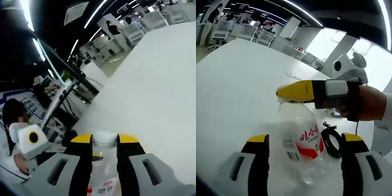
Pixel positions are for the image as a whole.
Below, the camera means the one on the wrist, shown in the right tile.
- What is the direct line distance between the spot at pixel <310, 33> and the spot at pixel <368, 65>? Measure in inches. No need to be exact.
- ~158 inches
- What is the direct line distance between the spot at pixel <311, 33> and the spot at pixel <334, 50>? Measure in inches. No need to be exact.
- ~96 inches
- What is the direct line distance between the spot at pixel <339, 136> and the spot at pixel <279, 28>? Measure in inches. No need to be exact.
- ~248 inches
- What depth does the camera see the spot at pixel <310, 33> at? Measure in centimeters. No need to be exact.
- ~411 centimeters
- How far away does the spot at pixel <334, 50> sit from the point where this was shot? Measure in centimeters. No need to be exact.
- ~276 centimeters
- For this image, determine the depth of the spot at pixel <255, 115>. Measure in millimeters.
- ~176 millimeters
